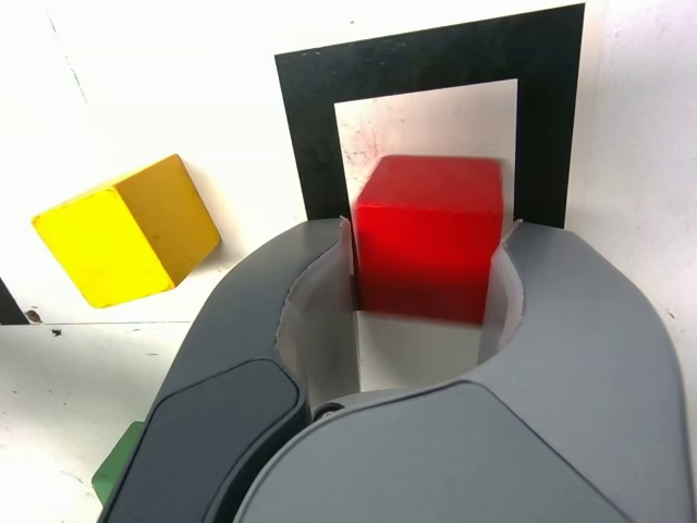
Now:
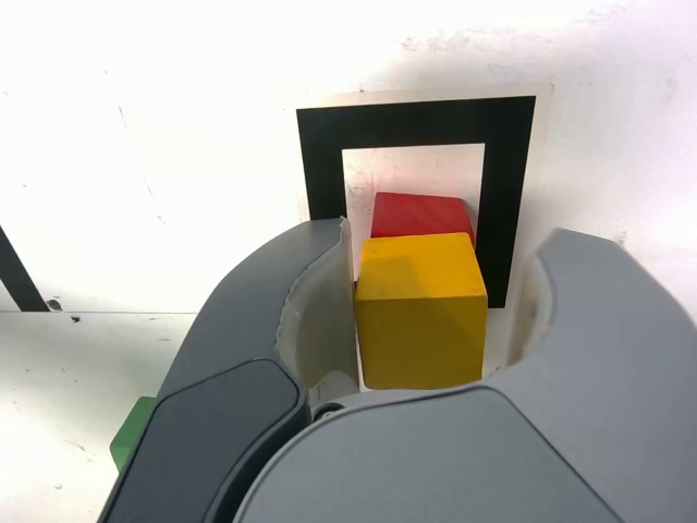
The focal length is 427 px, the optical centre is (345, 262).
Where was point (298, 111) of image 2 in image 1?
[278, 58]
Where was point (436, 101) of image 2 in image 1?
[449, 27]
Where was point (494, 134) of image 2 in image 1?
[530, 65]
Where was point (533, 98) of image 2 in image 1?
[581, 7]
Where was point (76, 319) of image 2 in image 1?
[57, 332]
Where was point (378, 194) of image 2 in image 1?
[382, 159]
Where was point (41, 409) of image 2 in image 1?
[34, 436]
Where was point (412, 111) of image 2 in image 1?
[419, 43]
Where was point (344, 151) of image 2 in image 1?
[337, 106]
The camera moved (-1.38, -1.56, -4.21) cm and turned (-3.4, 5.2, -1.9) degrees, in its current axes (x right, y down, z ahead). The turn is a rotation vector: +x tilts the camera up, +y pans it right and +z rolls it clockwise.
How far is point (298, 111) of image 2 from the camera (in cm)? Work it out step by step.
Match in image 1: (278, 58)
Lens distortion: small
Without the rotation = (278, 58) rotated by (3.4, -5.2, 1.9) degrees = (242, 19)
Disparity in y = 19 - 111 = -92 px
Pixels from centre = 19 - 262 = -243 px
Depth = (focal length * move down - pixels from centre * move ahead) / disparity = (427 * (-1.56) - (-243) * (-4.21)) / (-92) = (-666.12 - 1023.03) / (-92) = -1689.15 / (-92) = 18.4 cm
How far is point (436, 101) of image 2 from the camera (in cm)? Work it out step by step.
Match in image 1: (449, 27)
Lens distortion: small
Without the rotation = (449, 27) rotated by (3.4, -5.2, 1.9) degrees = (420, 1)
Disparity in y = 1 - 101 = -100 px
Pixels from centre = 1 - 262 = -261 px
Depth = (focal length * move down - pixels from centre * move ahead) / disparity = (427 * (-1.56) - (-261) * (-4.21)) / (-100) = (-666.12 - 1098.81) / (-100) = -1764.93 / (-100) = 17.6 cm
